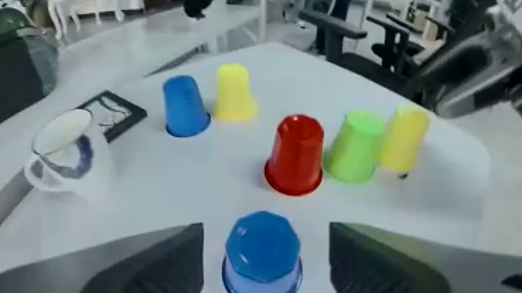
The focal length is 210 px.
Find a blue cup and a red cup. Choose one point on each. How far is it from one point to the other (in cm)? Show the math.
Blue cup: at (188, 119), depth ≈ 30.2 cm
Red cup: at (294, 164), depth ≈ 22.1 cm
Gap in the image plane ≈ 15.3 cm
Depth gap = 30.2 - 22.1 = 8.1 cm
Straight-line distance = sqrt(gap in the image plane^2 + depth gap^2) = sqrt(15.3^2 + 8.1^2) = 17.3 cm
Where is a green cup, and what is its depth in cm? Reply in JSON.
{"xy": [351, 156], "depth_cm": 23.7}
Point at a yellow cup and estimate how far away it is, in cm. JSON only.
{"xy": [408, 126], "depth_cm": 24.1}
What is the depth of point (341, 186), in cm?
25.3
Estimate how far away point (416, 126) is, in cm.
23.6
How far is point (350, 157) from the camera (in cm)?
23.9
